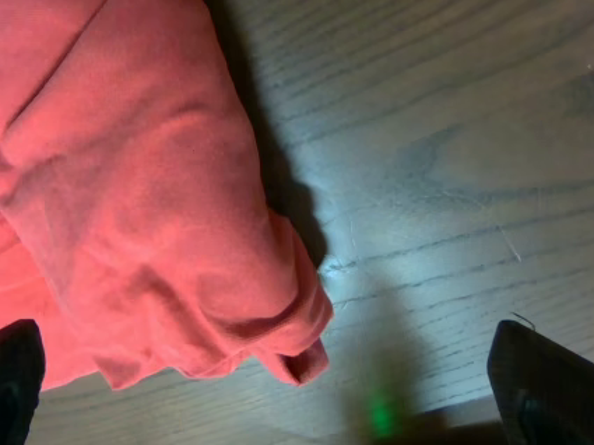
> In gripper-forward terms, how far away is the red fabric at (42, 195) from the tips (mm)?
86 mm
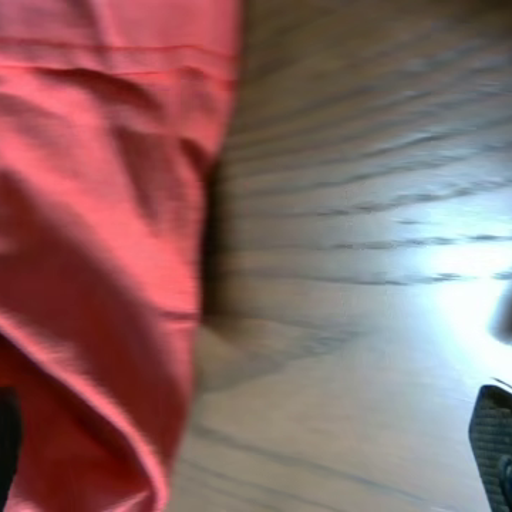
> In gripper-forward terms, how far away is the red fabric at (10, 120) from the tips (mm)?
48 mm
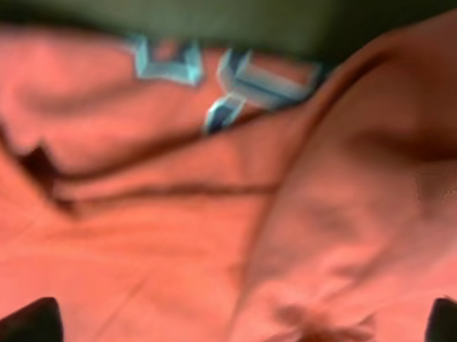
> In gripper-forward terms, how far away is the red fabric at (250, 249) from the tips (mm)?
83 mm
